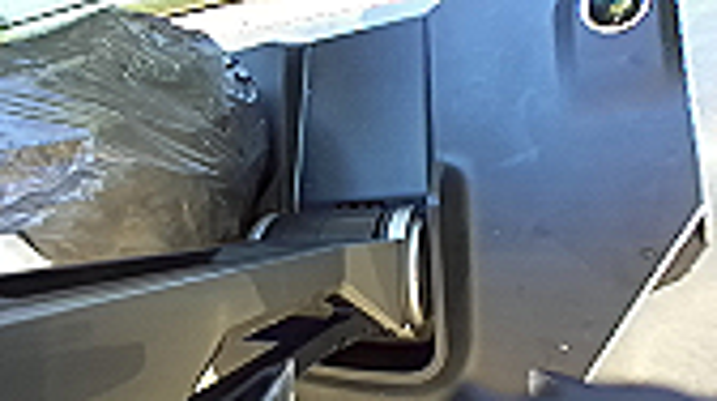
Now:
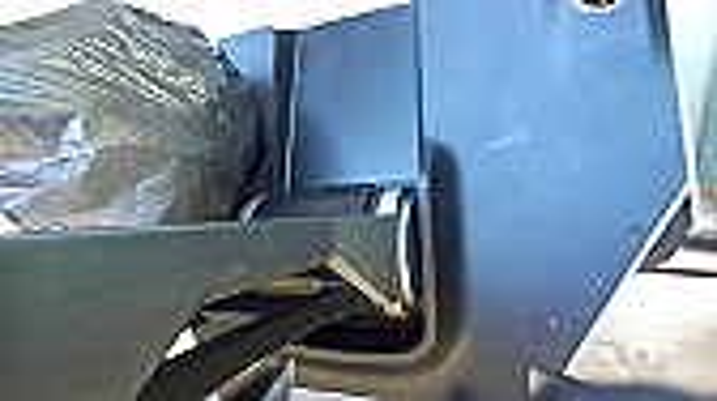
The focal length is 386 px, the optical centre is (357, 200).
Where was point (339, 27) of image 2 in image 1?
[349, 40]
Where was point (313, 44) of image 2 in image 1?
[323, 57]
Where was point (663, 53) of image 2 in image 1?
[676, 73]
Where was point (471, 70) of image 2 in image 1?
[481, 88]
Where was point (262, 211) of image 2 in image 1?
[274, 228]
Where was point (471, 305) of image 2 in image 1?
[479, 325]
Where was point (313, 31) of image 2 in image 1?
[324, 44]
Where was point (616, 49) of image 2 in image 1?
[628, 69]
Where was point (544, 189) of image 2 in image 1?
[553, 211]
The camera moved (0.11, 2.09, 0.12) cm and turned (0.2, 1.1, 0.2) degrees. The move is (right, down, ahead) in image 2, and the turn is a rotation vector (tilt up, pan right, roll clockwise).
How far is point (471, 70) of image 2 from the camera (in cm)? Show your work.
Match in image 1: (481, 88)
Lens distortion: small
Without the rotation = (481, 88) rotated by (-0.2, -1.1, -0.2) degrees = (472, 90)
Disparity in y = 90 - 70 = 20 px
Pixels from centre = 90 - 200 = -110 px
Depth = (focal length · move down - pixels from centre · move ahead) / disparity = (386 · 2.09 - (-110) · 0.12) / 20 = (806.74 - (-13.2)) / 20 = 819.94 / 20 = 41.0 cm
